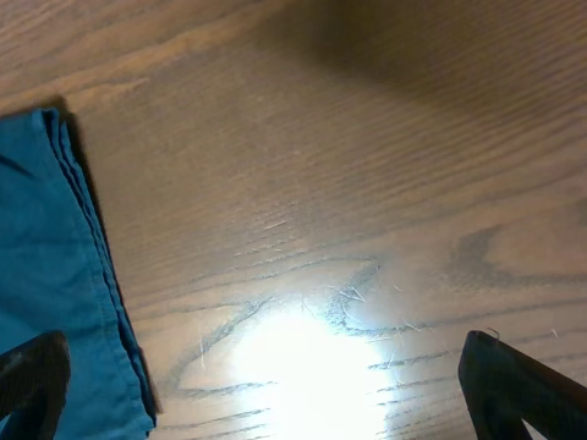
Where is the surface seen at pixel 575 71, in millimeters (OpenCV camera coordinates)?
(170, -90, 251)

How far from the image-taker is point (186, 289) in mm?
298

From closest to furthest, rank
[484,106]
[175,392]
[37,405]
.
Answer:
[37,405], [484,106], [175,392]

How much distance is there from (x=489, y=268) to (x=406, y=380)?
0.313 feet

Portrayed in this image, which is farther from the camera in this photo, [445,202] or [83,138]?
[83,138]

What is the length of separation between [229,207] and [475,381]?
0.219 metres

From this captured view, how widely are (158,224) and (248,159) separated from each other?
0.282 feet

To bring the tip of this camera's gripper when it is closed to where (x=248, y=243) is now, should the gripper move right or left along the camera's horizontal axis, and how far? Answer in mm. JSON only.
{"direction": "left", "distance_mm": 25}

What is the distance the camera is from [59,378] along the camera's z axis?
0.289ft

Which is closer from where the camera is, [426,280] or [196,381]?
[426,280]

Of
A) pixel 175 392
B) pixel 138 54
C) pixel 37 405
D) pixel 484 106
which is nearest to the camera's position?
pixel 37 405

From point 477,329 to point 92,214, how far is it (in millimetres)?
291

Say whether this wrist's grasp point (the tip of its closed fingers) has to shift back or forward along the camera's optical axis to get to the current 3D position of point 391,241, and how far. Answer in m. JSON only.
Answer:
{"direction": "forward", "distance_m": 0.180}

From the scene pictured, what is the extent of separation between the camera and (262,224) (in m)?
0.285

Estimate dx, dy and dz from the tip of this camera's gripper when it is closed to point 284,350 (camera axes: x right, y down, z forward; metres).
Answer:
(0.000, 0.061, 0.197)

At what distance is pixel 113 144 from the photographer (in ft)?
0.968

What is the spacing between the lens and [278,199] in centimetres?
28.2

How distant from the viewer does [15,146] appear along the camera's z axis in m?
0.300

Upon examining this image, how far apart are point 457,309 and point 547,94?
146 mm

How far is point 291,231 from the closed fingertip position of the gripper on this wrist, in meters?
0.190

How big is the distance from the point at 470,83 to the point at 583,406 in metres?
0.235

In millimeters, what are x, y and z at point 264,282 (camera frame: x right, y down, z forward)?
(-21, 46, 289)

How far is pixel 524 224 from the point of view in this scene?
0.862 feet

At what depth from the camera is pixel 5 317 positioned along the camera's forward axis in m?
0.314

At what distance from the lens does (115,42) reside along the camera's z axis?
0.287m

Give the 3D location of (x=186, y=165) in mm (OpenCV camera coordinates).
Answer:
(-80, -40, 289)

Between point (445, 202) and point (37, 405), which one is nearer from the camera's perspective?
point (37, 405)
